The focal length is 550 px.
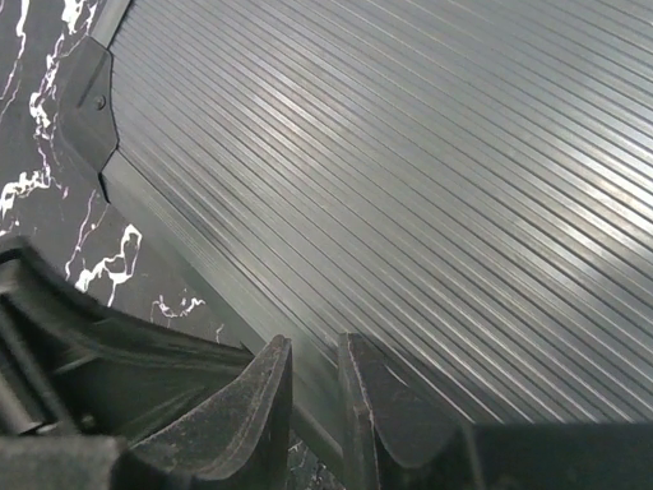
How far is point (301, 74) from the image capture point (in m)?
0.17

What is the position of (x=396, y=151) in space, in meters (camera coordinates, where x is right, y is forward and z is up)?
(0.019, 0.152, 0.025)

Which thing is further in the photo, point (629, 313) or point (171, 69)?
point (171, 69)

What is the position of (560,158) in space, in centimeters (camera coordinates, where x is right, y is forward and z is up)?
(5.5, 13.2, 2.0)

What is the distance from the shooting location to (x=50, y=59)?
388 mm

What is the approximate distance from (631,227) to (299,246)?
0.283 ft

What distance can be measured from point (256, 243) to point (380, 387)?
0.08m

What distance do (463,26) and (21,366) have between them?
0.16 metres

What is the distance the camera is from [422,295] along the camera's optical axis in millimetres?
145

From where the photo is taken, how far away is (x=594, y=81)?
5.10 inches

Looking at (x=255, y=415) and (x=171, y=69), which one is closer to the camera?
(x=255, y=415)

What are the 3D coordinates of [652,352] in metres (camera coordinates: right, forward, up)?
(0.071, 0.120, -0.024)

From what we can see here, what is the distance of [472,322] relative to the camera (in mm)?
138

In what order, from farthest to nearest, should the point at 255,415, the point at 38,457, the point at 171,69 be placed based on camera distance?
the point at 171,69 > the point at 255,415 > the point at 38,457

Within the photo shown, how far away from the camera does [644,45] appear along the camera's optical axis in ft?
0.41

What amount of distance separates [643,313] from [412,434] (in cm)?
7.3

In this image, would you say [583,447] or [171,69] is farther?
[171,69]

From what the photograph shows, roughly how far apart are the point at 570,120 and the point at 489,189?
24 mm

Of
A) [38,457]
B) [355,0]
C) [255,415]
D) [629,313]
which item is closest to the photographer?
[38,457]

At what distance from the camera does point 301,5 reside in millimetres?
169

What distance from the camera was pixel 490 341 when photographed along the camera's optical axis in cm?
13.6

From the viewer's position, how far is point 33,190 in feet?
1.27

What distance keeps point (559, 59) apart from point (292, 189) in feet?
0.26
